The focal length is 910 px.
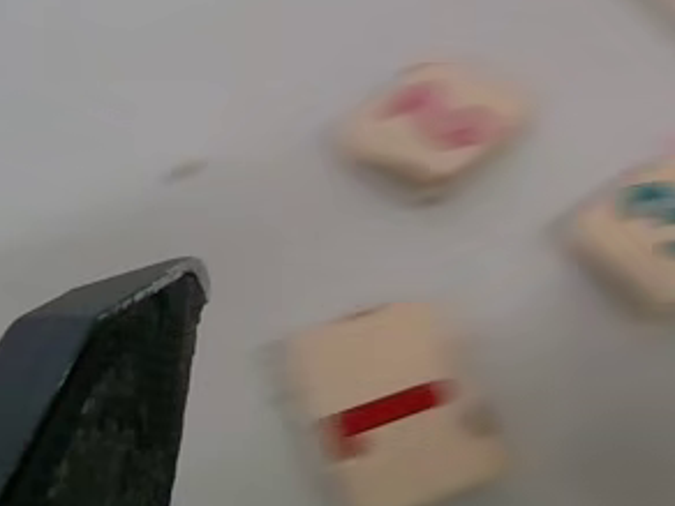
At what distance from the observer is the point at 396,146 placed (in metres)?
0.190

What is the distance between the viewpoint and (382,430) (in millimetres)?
153

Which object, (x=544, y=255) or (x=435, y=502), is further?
(x=544, y=255)

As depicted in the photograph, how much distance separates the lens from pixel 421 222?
0.180 m

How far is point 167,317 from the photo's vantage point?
0.308 ft

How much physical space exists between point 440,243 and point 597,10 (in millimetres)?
89

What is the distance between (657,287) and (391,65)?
81mm

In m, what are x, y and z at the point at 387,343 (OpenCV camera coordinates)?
(0.009, 0.016, 0.164)

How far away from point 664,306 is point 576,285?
0.017 meters

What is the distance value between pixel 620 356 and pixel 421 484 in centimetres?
4.3

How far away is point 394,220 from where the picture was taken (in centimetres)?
18.1

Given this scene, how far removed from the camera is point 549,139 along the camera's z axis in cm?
19.5

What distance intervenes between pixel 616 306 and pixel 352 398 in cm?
5.2

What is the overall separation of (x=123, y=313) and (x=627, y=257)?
4.53 inches

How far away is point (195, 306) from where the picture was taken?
0.107m

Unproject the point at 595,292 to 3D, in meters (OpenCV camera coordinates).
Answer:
(0.049, 0.007, 0.169)

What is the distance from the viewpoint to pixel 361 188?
185mm

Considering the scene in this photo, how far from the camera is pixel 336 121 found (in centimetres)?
19.8

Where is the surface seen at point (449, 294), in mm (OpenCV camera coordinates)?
(21, 8, 170)
